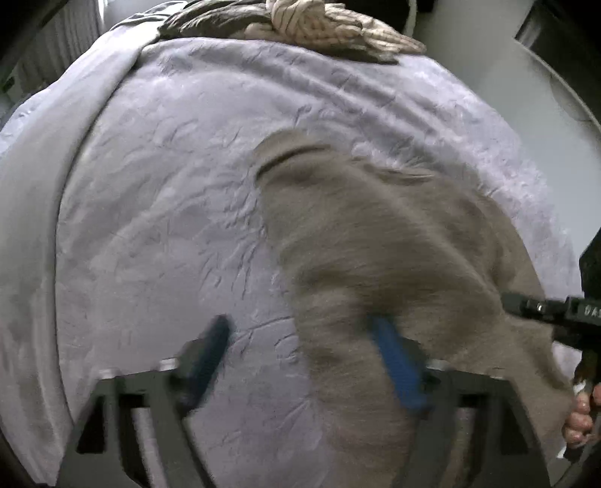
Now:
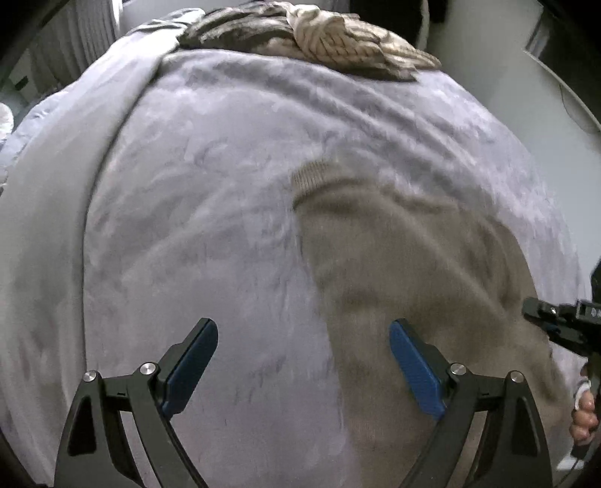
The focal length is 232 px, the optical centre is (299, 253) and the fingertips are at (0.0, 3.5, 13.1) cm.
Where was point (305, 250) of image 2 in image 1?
[267, 225]
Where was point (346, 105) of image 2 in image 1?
[321, 82]
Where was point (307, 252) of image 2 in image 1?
[269, 228]
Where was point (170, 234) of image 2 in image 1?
[136, 215]
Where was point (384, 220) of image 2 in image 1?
[353, 190]
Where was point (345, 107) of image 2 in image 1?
[319, 83]
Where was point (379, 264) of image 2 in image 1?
[350, 237]
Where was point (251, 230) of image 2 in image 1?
[215, 207]
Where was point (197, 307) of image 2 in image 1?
[161, 289]
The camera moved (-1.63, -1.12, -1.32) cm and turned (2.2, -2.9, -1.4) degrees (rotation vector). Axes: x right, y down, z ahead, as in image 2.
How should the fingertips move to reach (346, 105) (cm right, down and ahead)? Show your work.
In image 1: (321, 82)
Lens distortion: too large to triangulate
Depth ≈ 24.4 cm
Right of the camera ≈ 5.9 cm
Down from the camera ≈ -18.6 cm
From the fingertips = (right, down, depth) − fingertips = (5.9, -18.6, 24.4) − (0.0, 3.5, 13.1) = (5.9, -22.1, 11.3) cm
Between the fingers? no
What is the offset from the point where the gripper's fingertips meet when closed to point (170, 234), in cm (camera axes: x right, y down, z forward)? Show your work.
In image 1: (136, 215)
Lens distortion: too large to triangulate
Depth ≈ 18.0 cm
Right of the camera ≈ -11.3 cm
Down from the camera ≈ -1.7 cm
From the fingertips = (right, down, depth) − fingertips = (-11.3, -1.7, 18.0) − (0.0, 3.5, 13.1) = (-11.3, -5.2, 4.9) cm
Between the fingers? no
